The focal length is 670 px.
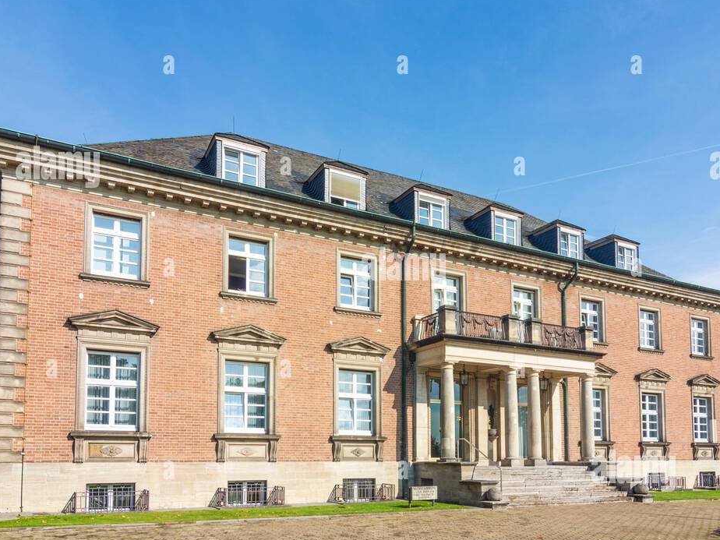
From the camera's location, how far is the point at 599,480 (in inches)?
930

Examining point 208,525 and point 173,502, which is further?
point 173,502

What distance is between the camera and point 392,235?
24.5 meters

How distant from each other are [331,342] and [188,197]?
21.4ft

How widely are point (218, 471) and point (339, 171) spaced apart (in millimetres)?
11034

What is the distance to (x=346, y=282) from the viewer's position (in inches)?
939

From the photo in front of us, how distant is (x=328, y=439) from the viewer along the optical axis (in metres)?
22.0

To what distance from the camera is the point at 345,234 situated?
23.8m

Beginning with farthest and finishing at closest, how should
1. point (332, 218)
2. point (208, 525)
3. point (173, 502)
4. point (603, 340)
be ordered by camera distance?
point (603, 340) → point (332, 218) → point (173, 502) → point (208, 525)

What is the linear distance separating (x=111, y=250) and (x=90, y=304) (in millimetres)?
1732

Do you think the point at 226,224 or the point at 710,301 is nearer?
the point at 226,224

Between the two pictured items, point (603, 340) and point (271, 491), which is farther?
point (603, 340)

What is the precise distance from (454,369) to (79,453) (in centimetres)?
1248

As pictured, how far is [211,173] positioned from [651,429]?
73.9 feet

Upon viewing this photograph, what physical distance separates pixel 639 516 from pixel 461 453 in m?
8.06

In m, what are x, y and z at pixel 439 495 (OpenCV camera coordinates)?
(2.68, 7.58, 22.09)

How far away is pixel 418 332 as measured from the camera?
24.6 meters

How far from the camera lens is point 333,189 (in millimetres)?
24291

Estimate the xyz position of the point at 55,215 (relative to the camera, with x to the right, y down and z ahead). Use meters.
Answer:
(-8.39, -1.49, 19.30)

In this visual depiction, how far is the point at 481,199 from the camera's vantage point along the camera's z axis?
3256 centimetres

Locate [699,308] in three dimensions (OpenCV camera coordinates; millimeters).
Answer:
(17229, 1918, 33078)

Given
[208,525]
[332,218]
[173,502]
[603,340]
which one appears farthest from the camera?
[603,340]

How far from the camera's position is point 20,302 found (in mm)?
18399
